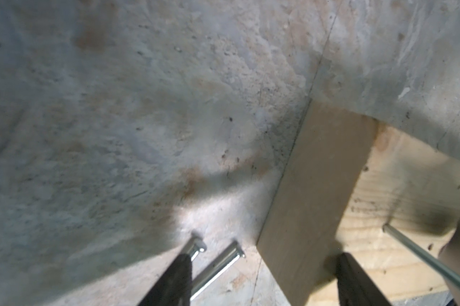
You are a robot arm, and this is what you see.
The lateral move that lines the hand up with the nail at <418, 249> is 6.5 cm to the right.
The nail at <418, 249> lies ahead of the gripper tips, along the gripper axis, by 0.5 cm.
